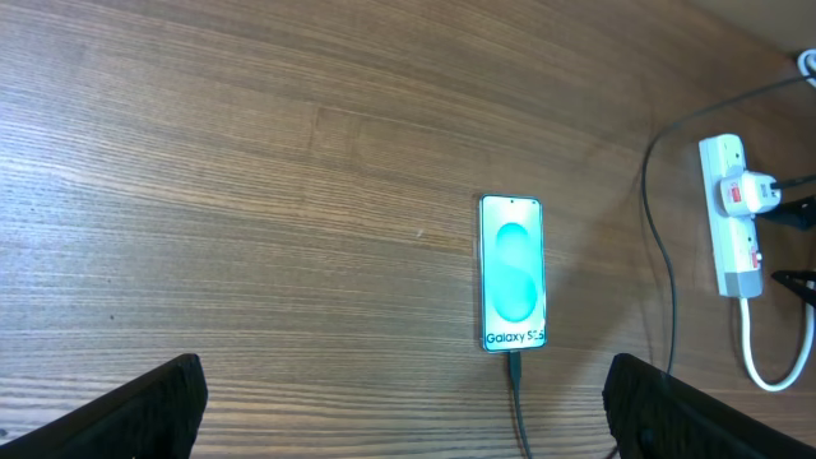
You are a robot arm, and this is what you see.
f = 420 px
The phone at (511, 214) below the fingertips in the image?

No.

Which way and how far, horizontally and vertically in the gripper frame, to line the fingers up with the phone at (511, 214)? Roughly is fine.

The alignment correction needed for the phone at (511, 214) in the gripper's own frame is 10 cm right and 9 cm down.

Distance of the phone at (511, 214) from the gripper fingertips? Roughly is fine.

The phone at (511, 214) lies roughly 32 cm from the fingertips.

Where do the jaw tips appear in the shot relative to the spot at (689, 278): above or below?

The jaw tips appear below the spot at (689, 278) in the shot.

